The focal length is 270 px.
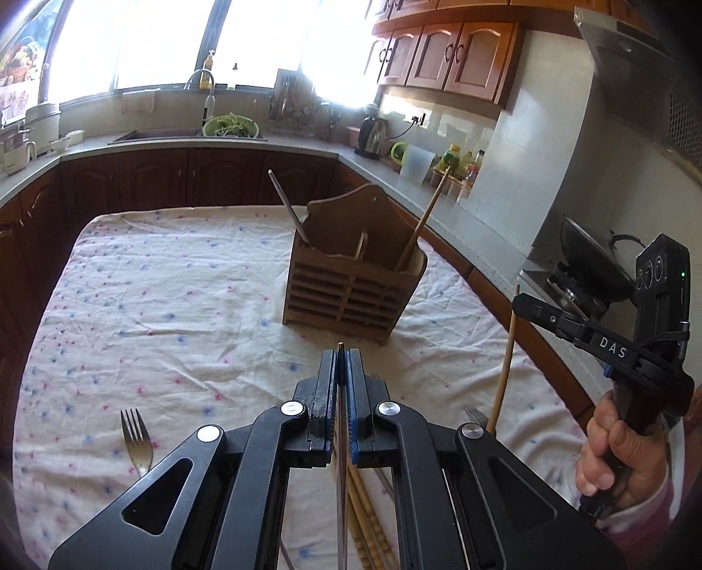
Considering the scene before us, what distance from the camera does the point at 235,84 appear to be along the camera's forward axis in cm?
126.7

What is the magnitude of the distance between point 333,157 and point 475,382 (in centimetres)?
120.5

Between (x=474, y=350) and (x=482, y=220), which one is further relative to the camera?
(x=482, y=220)

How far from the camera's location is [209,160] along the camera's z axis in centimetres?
101.6

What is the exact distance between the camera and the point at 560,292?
56.6 cm

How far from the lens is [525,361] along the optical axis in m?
0.390

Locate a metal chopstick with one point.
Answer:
(339, 460)

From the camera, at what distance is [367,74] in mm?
1375

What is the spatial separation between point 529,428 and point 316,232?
41.0 cm

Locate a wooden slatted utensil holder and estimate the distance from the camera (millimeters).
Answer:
[355,289], 311 millimeters

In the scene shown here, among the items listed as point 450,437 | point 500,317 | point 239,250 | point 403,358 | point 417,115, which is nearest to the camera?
point 450,437

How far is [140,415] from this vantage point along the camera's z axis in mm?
190

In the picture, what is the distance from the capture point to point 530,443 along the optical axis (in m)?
0.259

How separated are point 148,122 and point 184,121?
0.812ft

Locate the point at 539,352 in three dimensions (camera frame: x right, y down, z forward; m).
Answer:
(0.420, 0.135, 0.439)

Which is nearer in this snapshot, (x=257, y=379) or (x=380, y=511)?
(x=380, y=511)

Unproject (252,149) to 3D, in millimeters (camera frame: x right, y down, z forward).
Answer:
(-381, -622, 1066)

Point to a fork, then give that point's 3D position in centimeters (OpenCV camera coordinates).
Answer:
(136, 438), at (-18.6, 13.9, 16.8)

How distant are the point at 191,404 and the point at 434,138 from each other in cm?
163.8

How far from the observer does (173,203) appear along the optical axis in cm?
106.0

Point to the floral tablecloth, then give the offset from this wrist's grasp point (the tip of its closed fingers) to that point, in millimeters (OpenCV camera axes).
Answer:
(153, 307), offset (-243, -9, 168)
